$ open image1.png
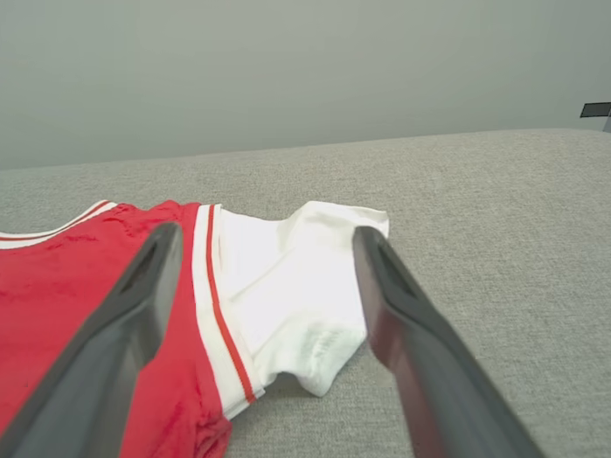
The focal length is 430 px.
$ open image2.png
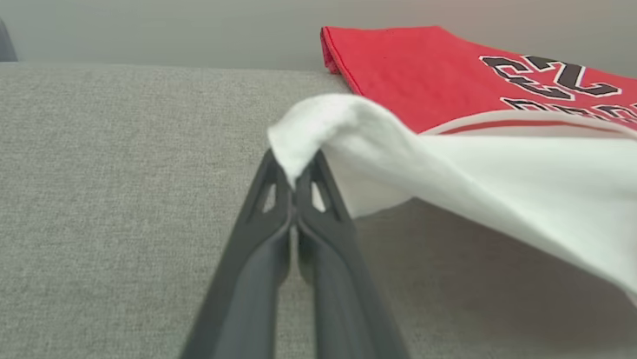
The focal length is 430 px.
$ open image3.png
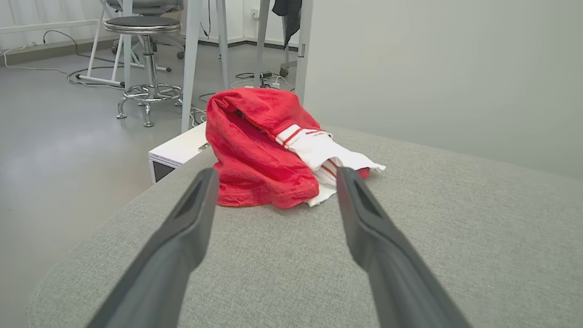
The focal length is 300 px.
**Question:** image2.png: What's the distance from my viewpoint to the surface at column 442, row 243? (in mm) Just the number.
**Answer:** 218

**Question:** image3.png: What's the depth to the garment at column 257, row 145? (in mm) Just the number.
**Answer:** 340

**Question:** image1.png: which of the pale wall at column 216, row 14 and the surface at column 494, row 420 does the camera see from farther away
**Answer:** pale wall at column 216, row 14

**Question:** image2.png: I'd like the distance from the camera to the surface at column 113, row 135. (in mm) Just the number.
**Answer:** 227

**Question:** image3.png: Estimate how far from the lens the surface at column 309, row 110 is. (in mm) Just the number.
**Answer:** 870

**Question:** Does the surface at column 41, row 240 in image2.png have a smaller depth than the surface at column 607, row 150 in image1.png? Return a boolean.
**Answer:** True

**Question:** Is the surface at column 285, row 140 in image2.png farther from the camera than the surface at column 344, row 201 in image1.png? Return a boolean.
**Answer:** False

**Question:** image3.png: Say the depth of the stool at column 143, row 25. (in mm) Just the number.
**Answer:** 1173

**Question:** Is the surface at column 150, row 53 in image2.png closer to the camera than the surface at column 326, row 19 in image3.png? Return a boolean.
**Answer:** True

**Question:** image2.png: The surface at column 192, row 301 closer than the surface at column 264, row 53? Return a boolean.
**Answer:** True

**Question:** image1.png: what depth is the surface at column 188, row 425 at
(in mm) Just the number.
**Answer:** 171

